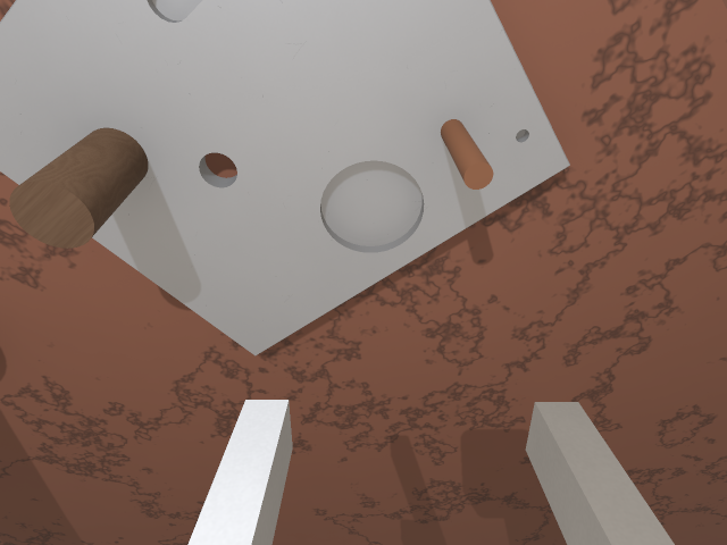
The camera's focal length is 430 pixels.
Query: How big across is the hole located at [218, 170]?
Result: approximately 1.6 cm
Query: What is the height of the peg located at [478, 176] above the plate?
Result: approximately 4.5 cm
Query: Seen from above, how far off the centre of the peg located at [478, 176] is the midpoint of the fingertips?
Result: approximately 4.0 cm
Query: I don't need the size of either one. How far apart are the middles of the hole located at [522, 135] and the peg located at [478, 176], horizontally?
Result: approximately 3.1 cm
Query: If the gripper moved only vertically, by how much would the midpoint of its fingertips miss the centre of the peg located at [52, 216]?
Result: approximately 11.4 cm
